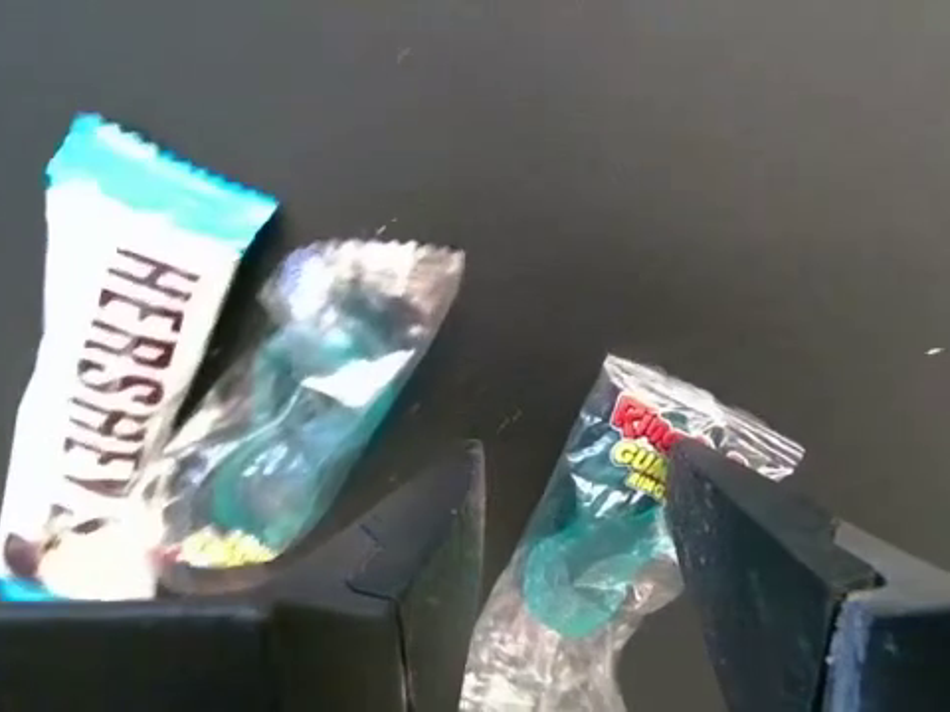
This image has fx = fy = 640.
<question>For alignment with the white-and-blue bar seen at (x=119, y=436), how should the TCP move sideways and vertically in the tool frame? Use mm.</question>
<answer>left by 80, up by 5</answer>
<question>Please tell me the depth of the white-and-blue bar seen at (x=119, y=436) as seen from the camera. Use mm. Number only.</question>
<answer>108</answer>
